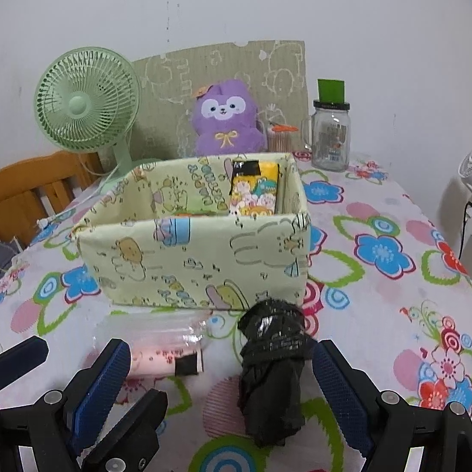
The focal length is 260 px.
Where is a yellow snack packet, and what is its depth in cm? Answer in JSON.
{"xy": [257, 189], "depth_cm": 26.9}
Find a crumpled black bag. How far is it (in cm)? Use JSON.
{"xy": [272, 364], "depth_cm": 16.3}
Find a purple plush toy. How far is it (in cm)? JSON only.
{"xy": [227, 116], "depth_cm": 45.1}
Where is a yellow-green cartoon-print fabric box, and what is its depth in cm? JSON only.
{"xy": [197, 266], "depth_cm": 20.1}
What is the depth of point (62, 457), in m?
0.046
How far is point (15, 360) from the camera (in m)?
0.113
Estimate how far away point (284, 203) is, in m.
0.267
